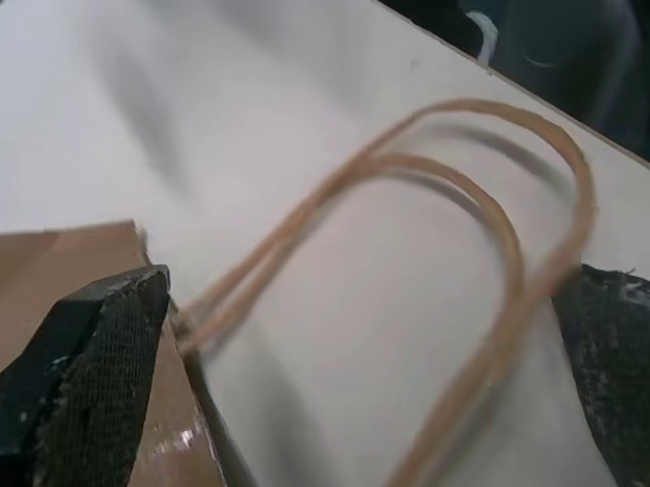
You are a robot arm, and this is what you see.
> please estimate depth for the spot at pixel (296, 49)
Round it.
Roughly 18 cm.
> For the log: distance between the spot at pixel (448, 335) and the spot at pixel (188, 97)? Round it.
Roughly 14 cm.
> Depth to the spot at pixel (352, 393), please. Round it.
Roughly 11 cm.
> checking depth order, the spot at pixel (87, 377) or the spot at pixel (198, 14) nearer the camera?
The spot at pixel (87, 377).
> Would you say the spot at pixel (632, 231) lies more than 20 cm from where the camera is? (Y/N)
N.
